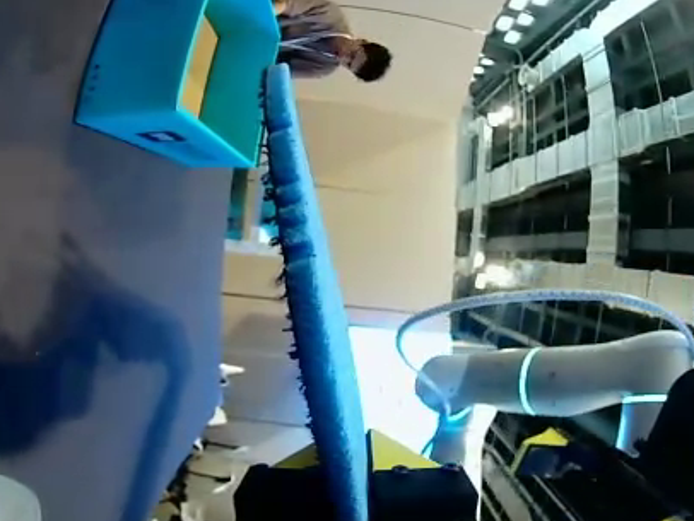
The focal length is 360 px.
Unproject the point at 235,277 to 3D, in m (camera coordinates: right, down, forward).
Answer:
(-0.736, 0.104, 2.301)

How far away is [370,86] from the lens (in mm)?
2443

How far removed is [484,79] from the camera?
18.370 ft

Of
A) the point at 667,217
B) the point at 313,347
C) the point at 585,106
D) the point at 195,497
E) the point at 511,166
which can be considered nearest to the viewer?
the point at 313,347

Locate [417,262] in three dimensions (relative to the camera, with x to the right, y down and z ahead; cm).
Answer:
(48.1, 0.9, 243.2)

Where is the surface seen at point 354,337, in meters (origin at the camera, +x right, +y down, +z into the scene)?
(0.044, 0.451, 2.091)

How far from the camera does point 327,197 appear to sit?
8.064 ft

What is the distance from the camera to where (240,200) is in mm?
1749

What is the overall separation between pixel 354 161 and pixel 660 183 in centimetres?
349.7

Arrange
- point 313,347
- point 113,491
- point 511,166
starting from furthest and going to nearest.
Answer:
point 511,166
point 113,491
point 313,347

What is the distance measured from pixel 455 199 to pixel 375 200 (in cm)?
58.7

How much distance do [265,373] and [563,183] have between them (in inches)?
181.01

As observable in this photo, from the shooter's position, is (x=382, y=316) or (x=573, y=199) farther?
(x=573, y=199)

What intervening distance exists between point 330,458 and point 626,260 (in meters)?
4.727

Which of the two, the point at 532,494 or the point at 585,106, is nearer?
the point at 585,106

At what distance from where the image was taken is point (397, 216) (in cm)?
246.7

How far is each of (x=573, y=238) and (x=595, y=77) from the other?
2.279 m

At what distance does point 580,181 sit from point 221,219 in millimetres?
4855

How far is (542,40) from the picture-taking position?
4.443m

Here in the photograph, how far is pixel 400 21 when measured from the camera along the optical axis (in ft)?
6.550

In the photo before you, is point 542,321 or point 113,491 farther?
point 542,321

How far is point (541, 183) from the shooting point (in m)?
4.763

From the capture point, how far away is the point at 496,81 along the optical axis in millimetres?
5567
